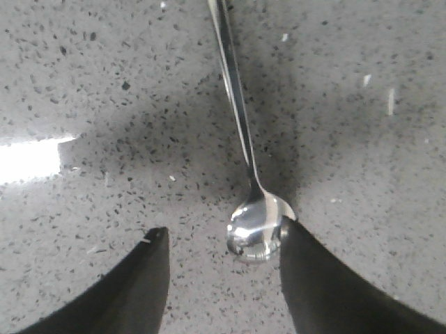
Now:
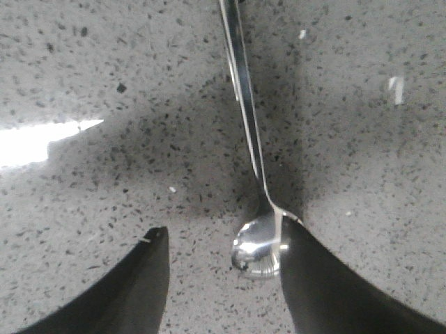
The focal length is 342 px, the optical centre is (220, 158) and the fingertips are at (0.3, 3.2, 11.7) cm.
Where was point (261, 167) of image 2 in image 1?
[251, 157]
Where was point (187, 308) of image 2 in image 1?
[187, 291]
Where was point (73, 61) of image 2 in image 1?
[83, 62]
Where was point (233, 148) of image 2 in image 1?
[226, 140]
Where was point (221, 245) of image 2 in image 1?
[218, 231]
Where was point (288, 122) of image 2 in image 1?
[275, 116]
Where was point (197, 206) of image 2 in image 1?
[195, 193]
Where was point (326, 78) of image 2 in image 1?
[307, 76]
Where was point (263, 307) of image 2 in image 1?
[257, 290]
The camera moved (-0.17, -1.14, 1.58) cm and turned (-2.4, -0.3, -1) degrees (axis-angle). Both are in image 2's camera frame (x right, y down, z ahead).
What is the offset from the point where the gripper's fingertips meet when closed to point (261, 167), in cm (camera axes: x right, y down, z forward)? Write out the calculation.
Same point in image 1: (251, 157)
Lens distortion: small
With the camera's turn undone = (251, 157) rotated by (2.4, 0.3, 1) degrees = (253, 143)
Parallax in y = 143 - 167 = -24 px
Pixels from centre = 143 - 158 = -15 px
Depth = (focal length * move down - pixels from centre * move ahead) / parallax = (342 * (-1.14) - (-15) * 1.58) / (-24) = (-389.88 - (-23.7)) / (-24) = -366.18 / (-24) = 15.3 cm
Right of the camera = (x - centre x) * depth / focal length = (261 - 220) * 15.3 / 342 = 1.8 cm
Down from the camera = (y - centre y) * depth / focal length = (167 - 158) * 15.3 / 342 = 0.4 cm
Offset = (right, down, depth) - fingertips = (1.8, 0.4, 15.3) - (0.3, 3.2, 11.7) = (1.5, -2.8, 3.6) cm
Would the fingertips close on that exact spot? no
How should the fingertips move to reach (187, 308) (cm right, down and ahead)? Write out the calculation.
Same point in image 1: (187, 291)
Lens distortion: small
With the camera's turn undone = (187, 291) rotated by (2.4, 0.3, 1) degrees = (187, 274)
Parallax in y = 274 - 308 = -34 px
Pixels from centre = 274 - 158 = 116 px
Depth = (focal length * move down - pixels from centre * move ahead) / parallax = (342 * (-1.14) - 116 * 1.58) / (-34) = (-389.88 - 183.28) / (-34) = -573.16 / (-34) = 16.9 cm
Right of the camera = (x - centre x) * depth / focal length = (187 - 220) * 16.9 / 342 = -1.6 cm
Down from the camera = (y - centre y) * depth / focal length = (308 - 158) * 16.9 / 342 = 7.4 cm
Offset = (right, down, depth) - fingertips = (-1.6, 7.4, 16.9) - (0.3, 3.2, 11.7) = (-1.9, 4.2, 5.2) cm
Would the fingertips close on that exact spot? no
